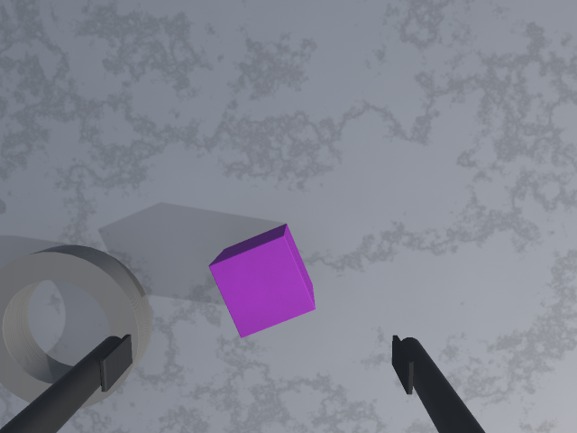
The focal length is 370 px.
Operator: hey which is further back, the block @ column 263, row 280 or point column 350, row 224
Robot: Point column 350, row 224.
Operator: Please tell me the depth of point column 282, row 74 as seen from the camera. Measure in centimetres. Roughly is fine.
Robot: Roughly 25 cm.
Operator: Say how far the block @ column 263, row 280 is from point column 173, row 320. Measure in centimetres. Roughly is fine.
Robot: Roughly 10 cm.
